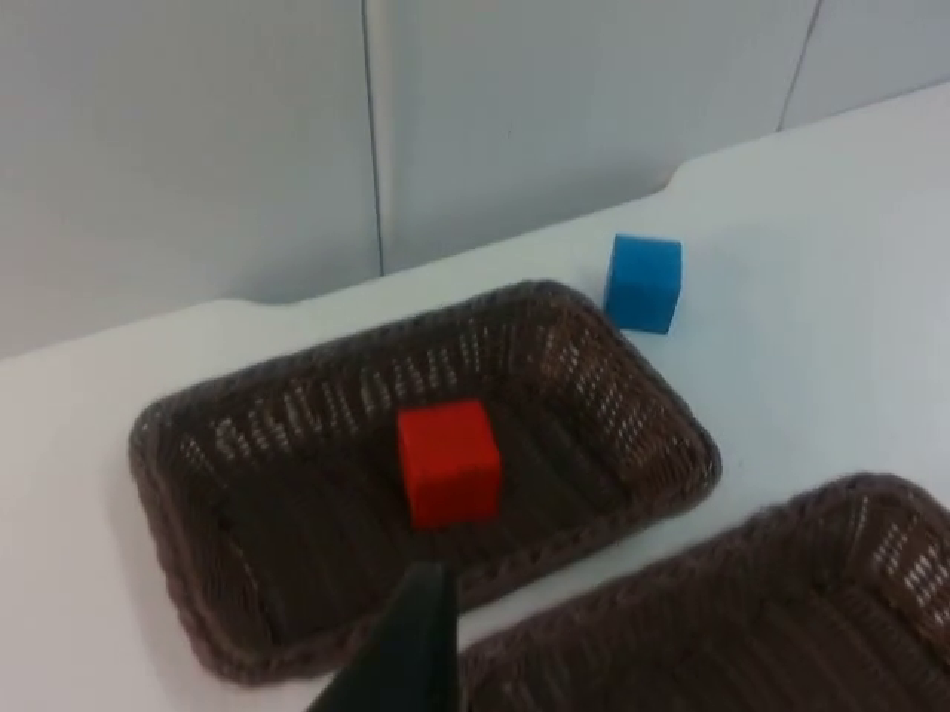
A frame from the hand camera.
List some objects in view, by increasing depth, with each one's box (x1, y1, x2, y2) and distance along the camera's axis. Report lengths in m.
red cube: [398, 399, 500, 528]; 0.494 m
brown woven basket: [462, 475, 950, 712]; 0.509 m
brown woven basket: [131, 283, 720, 684]; 0.537 m
blue cube: [604, 234, 681, 334]; 0.634 m

